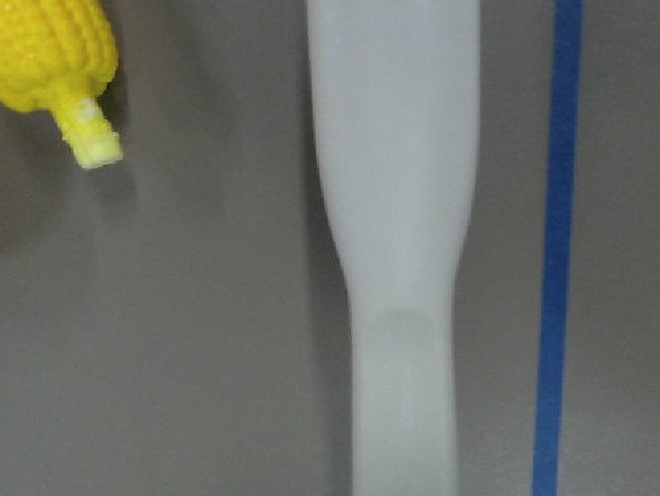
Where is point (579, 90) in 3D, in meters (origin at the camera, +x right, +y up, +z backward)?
(0.095, 0.060, -0.230)

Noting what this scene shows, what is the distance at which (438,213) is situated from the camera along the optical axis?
0.446ft

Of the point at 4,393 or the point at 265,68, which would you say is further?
the point at 4,393

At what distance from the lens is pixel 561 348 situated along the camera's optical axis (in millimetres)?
245

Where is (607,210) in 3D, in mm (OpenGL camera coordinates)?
(108, 14, -234)

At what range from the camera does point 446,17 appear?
0.437 ft

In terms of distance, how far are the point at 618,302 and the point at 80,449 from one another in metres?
0.248

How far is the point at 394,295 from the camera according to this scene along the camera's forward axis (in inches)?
5.37

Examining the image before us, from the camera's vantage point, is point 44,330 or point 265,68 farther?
point 44,330

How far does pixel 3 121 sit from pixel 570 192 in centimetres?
24.2

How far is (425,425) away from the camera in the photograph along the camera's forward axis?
5.36 inches

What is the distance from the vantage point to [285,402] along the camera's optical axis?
0.882 ft

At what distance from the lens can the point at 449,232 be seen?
0.452ft

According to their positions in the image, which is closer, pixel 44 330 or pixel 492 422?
pixel 492 422

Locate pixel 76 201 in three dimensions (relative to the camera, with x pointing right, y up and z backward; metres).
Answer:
(-0.111, 0.020, -0.272)

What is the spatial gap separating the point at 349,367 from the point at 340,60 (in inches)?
6.12

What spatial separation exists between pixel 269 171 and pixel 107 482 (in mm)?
166

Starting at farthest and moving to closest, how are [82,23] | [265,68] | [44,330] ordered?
[44,330], [265,68], [82,23]

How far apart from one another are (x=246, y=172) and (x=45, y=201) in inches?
3.67

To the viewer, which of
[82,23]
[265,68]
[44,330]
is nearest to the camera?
[82,23]

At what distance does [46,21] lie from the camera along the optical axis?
0.718 feet

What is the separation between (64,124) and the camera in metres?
0.234

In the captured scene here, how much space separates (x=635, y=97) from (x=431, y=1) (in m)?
0.133
